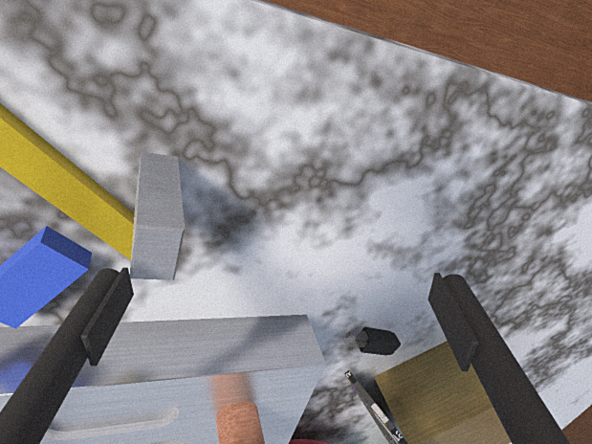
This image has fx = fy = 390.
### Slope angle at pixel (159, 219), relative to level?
90 deg.

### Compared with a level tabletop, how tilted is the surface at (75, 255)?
89 deg.

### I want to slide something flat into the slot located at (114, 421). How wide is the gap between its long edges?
2.5 cm.

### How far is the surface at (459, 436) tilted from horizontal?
0 deg.

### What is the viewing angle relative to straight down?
40 deg.

